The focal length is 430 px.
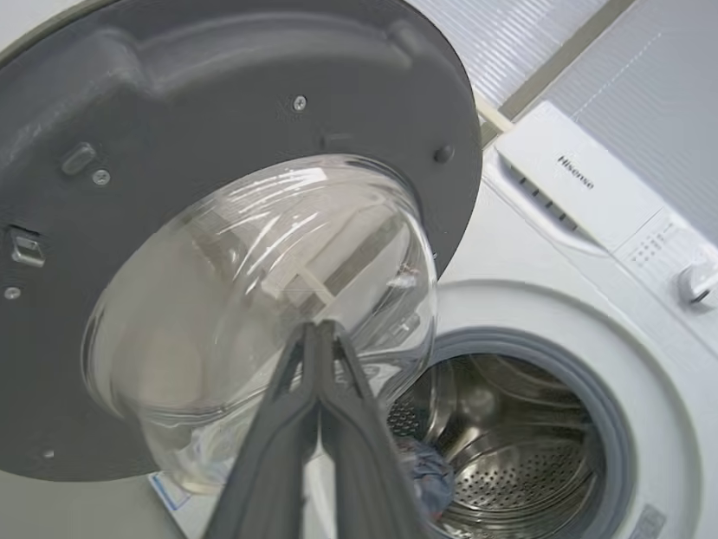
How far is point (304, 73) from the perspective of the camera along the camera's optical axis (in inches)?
6.97

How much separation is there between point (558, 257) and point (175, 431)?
428 millimetres

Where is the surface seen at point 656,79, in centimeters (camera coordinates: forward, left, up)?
(117.4, -82.3, 52.6)

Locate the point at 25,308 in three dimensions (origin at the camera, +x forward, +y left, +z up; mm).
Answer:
(165, 140, -17)

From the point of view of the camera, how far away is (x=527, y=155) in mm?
498

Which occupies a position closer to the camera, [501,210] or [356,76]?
[356,76]

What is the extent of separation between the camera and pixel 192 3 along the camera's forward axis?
5.90 inches

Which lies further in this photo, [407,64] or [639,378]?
[639,378]

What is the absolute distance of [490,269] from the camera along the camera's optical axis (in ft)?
1.640

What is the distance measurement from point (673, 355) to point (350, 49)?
46.8cm

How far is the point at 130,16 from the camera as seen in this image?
0.141 meters

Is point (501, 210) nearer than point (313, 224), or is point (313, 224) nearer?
point (313, 224)

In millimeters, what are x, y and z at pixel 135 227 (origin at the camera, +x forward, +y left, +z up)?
(173, 96, 18)

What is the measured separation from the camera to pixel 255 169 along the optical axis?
19.1 centimetres

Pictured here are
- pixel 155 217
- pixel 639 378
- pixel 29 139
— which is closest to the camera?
pixel 29 139

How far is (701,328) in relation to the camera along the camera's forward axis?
0.453 meters

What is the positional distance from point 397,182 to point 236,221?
0.107m

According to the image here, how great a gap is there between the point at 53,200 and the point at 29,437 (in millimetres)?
144

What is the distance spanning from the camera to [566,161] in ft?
1.599

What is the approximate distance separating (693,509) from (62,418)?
585 mm

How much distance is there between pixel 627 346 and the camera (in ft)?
1.565

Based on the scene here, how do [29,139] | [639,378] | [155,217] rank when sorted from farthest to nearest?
[639,378] → [155,217] → [29,139]

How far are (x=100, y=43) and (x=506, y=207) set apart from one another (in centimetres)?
44.6
